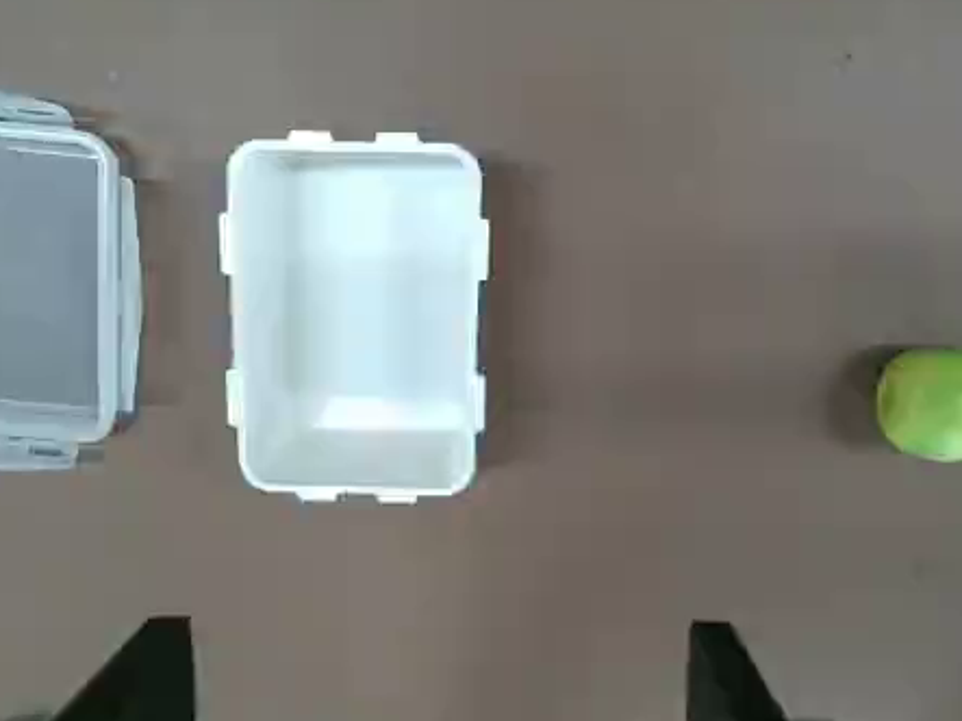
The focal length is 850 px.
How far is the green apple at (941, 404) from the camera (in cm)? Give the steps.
Actual size ≈ 7.9 cm
Opposite edges: (941, 348), (941, 461)
Size in pixels = 461 - 348 = 113 px
Distance = focal length × actual size / size in pixels = 850 × 7.9 / 113 = 59.4 cm
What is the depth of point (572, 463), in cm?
64.7
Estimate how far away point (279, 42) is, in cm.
58.0
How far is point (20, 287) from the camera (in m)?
0.610
